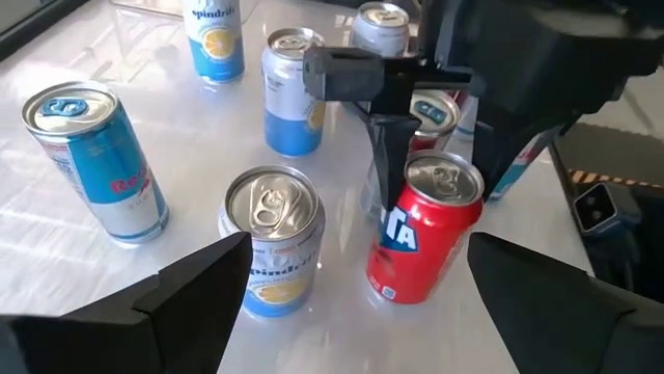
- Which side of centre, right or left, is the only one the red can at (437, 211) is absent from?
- Left
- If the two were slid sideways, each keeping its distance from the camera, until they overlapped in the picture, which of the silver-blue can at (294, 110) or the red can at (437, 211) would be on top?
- The red can
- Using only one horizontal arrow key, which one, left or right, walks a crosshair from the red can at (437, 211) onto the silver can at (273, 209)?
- Left
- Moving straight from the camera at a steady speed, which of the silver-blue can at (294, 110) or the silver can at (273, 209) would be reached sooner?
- The silver can
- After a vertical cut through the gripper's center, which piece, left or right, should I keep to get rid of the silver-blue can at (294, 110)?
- Right
